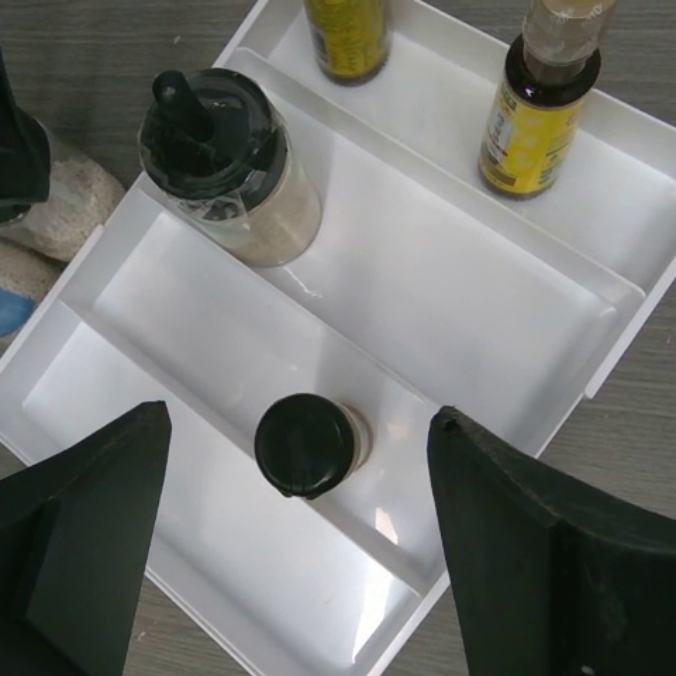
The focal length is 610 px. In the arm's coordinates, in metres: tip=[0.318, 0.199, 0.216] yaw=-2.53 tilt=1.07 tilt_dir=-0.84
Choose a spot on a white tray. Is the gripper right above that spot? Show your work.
White tray: pixel (464, 299)
Where the gripper would land: (348, 433)
Gap right in the image ≈ 0.051 m
Gap up in the image ≈ 0.078 m
Image right, in the arm's axes = (cos(yaw), sin(yaw)) = (cos(-2.53), sin(-2.53)) = (-0.819, -0.574)
Image up, in the arm's axes = (-sin(yaw), cos(yaw)) = (0.574, -0.819)
Move = gap right · image right + gap up · image up = 0.051 · (-0.819, -0.574) + 0.078 · (0.574, -0.819) = (0.003, -0.093) m
Goal = tip + move = (0.318, 0.199) + (0.003, -0.093) = (0.321, 0.106) m
Length of the move = √(0.003² + (-0.093)²) = 0.093 m
Lined up (within 0.02 m)? 0.093 ≥ 0.02, so no
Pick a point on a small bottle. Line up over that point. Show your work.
Small bottle: pixel (551, 66)
Where the gripper would land: (348, 433)
Gap right in the image ≈ 0.082 m
Gap up in the image ≈ 0.134 m
Image right, in the arm's axes = (cos(yaw), sin(yaw)) = (cos(-2.53), sin(-2.53)) = (-0.819, -0.574)
Image up, in the arm's axes = (-sin(yaw), cos(yaw)) = (0.574, -0.819)
Move = gap right · image right + gap up · image up = 0.082 · (-0.819, -0.574) + 0.134 · (0.574, -0.819) = (0.010, -0.157) m
Goal = tip + move = (0.318, 0.199) + (0.010, -0.157) = (0.328, 0.042) m
Length of the move = √(0.010² + (-0.157)²) = 0.157 m
Lined up already (within 0.02 m)? 0.157 ≥ 0.02, so no
